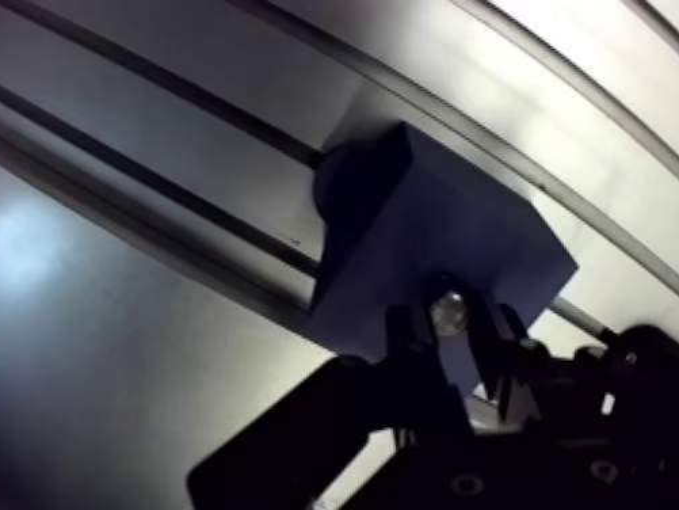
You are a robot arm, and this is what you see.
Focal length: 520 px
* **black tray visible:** false
* **can see the blue block:** true
* **the point at (672,42) z-depth:** 20.4 centimeters
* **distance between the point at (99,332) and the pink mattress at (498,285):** no pink mattress in this image
* **the point at (38,475)–the point at (50,403) distance:** 10.2 centimeters
